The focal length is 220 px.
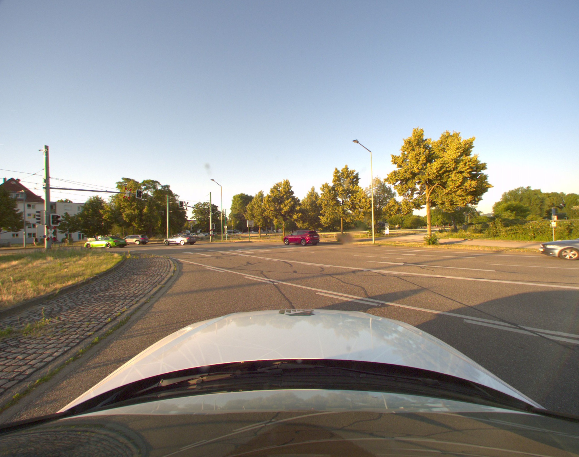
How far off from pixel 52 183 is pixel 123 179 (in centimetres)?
3171

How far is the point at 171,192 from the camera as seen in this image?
158ft

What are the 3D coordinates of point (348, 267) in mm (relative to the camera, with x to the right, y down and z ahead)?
(2258, 1633, 8897)

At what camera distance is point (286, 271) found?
26.5 ft

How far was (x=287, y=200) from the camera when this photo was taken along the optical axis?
111ft

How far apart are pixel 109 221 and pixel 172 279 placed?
141 ft

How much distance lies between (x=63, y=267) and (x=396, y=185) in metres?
23.7

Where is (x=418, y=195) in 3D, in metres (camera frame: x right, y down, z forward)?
(11.55, -2.93, 20.09)

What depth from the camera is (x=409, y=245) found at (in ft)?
60.3

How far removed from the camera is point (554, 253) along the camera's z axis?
11.0 m

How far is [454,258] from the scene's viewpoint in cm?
1127

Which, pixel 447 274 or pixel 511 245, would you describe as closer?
pixel 447 274

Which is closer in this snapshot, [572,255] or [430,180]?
[572,255]

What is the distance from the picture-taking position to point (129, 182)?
4025 cm

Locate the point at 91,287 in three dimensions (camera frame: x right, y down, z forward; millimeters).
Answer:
(-5305, 1563, 5681)

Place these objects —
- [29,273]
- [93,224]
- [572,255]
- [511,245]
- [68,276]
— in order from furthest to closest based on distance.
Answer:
[93,224] > [511,245] > [572,255] > [29,273] > [68,276]

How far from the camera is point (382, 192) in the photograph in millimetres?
31134

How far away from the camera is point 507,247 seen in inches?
624

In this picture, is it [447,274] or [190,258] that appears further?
[190,258]

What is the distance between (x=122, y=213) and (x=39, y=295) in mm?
39859

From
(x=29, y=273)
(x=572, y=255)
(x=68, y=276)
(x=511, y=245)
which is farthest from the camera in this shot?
(x=511, y=245)

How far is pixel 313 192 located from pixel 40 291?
37.5 metres

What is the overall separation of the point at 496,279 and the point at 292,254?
9.49m
